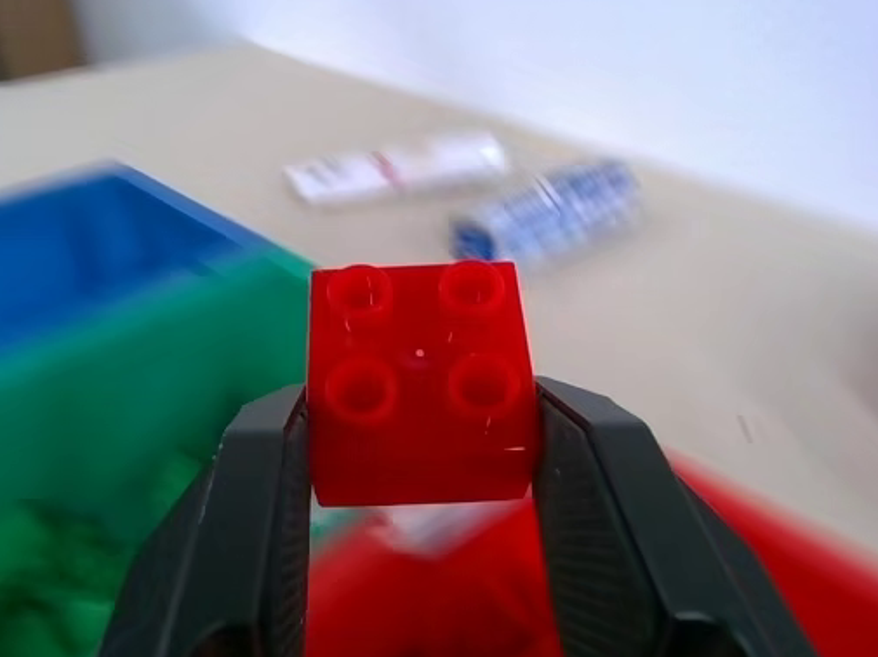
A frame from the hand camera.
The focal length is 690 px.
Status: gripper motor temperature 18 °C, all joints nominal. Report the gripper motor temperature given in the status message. 18 °C
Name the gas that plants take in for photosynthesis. Carbon dioxide
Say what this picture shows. It shows a red toy block held between two dark gripper fingers, with a blurry tabletop and colored containers behind it.
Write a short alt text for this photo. A gripper holds a red block with four round studs above colorful bins.
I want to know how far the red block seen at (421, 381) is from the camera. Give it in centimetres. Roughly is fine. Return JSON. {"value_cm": 9}
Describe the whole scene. Two dark gripper fingers hold a red studded block in the center of the view. Blurry blue, green and red containers sit around it on a pale surface. Farther back lie a mostly white cylindrical object with a red mark and a blue-and-white one, near a white wall.
